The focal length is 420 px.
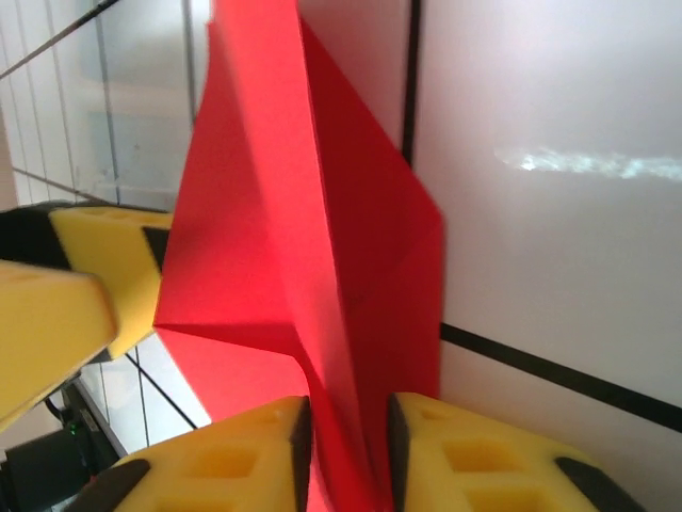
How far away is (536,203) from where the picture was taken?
0.072 meters

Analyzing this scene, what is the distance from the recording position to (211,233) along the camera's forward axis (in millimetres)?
110

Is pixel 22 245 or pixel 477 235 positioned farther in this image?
pixel 22 245

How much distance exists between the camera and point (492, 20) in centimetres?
7.2

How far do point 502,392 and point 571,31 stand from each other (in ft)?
0.209

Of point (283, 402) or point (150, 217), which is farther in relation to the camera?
point (150, 217)

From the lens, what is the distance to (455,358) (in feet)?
0.293

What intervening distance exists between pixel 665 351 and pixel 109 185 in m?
0.265

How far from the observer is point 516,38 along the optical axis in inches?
2.73

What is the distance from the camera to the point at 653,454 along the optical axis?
6.5 centimetres

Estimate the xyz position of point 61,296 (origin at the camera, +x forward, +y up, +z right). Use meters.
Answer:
(0.088, -0.007, -0.059)

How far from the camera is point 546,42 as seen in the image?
66 millimetres

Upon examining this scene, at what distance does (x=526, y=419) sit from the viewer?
8.0 centimetres

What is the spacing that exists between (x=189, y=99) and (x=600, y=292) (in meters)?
0.147

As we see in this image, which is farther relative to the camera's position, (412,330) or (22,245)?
(22,245)

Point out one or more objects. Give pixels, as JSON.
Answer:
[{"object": "paper", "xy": [268, 245]}]

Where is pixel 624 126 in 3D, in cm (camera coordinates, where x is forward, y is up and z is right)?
(6.1, 2.0, 4.1)

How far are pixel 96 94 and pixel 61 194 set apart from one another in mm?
149
